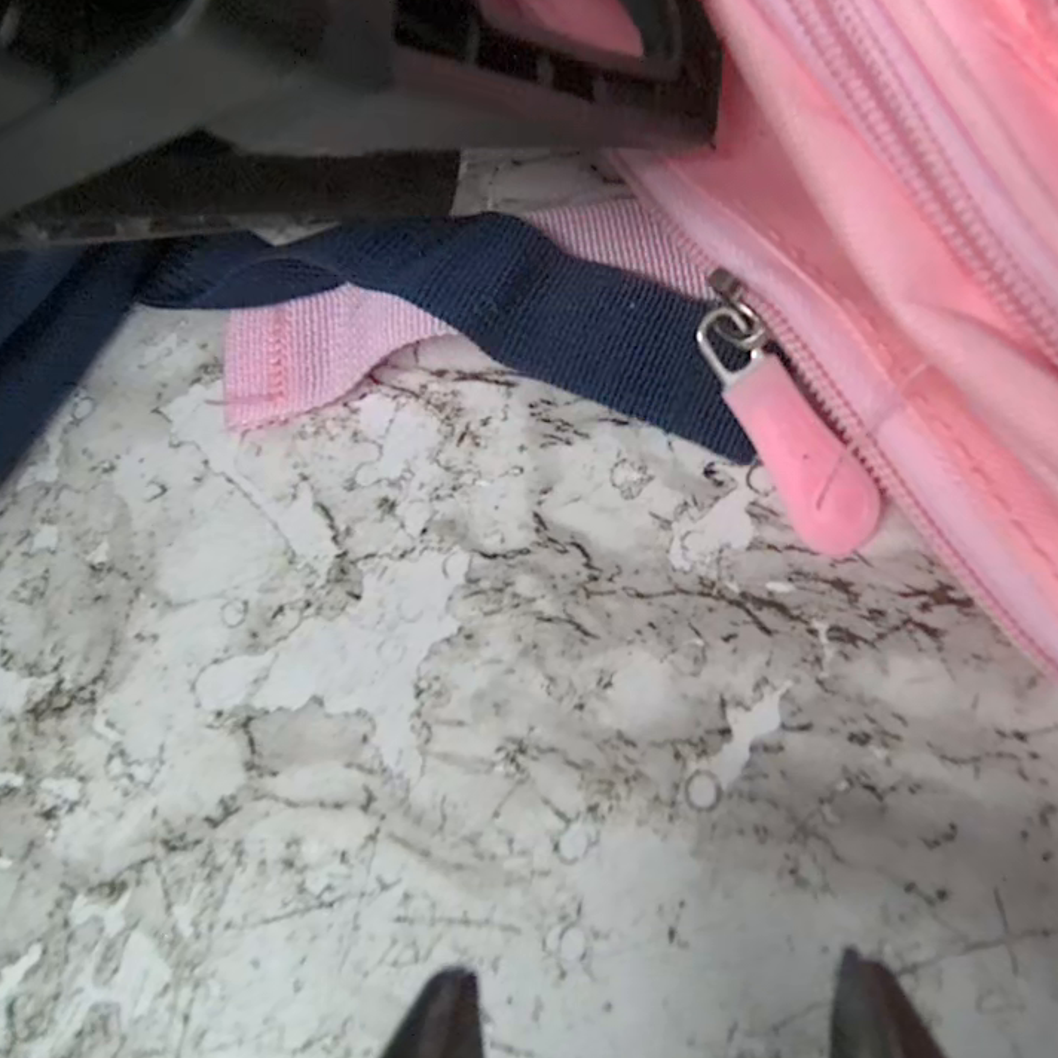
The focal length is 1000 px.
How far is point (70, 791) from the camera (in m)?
0.165
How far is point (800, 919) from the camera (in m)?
0.137
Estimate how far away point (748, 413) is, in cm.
15.0
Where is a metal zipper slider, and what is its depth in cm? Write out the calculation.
Position in the image: (826, 492)
Edges: (705, 315), (861, 544)
Apparent span = √((861 - 705)² + (544 - 315)²) = 277 px
Actual span ≈ 4.2 cm
Depth = focal length × actual span / apparent span = 1000 × 4.2 / 277 = 15.2 cm
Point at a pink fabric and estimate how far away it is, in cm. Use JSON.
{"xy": [300, 349], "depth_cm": 19.1}
